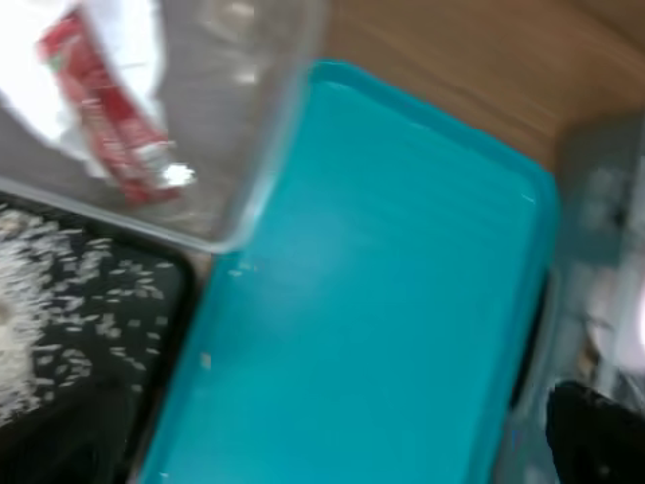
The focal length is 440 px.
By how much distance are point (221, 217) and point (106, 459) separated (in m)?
0.27

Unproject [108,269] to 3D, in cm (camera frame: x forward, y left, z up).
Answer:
(32.8, 15.8, -2.0)

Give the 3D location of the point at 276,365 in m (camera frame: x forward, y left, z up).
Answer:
(0.363, 0.038, -0.102)

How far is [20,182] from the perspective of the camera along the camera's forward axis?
31.1 cm

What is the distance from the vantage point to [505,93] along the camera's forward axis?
17.60 inches

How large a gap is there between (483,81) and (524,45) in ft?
0.24

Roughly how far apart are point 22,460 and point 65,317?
29.0cm

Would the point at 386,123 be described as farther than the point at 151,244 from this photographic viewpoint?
Yes

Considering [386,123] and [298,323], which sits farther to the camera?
[386,123]

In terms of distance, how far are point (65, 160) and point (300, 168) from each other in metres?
0.17

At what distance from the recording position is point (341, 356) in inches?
14.95

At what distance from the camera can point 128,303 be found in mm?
332

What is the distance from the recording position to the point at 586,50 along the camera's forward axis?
48.3 centimetres

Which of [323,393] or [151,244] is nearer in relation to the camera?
[151,244]

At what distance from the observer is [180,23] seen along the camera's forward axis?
34.6 cm

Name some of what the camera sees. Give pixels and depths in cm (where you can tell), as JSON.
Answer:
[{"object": "blurred white napkin", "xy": [141, 43], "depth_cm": 32.5}, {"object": "red-and-white sauce packet", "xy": [105, 114], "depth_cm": 28.8}, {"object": "large teal tray", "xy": [367, 296], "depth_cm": 38.9}, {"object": "clear tub", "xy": [268, 148]}]

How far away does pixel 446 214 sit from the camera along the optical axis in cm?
41.6

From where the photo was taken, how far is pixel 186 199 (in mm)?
342
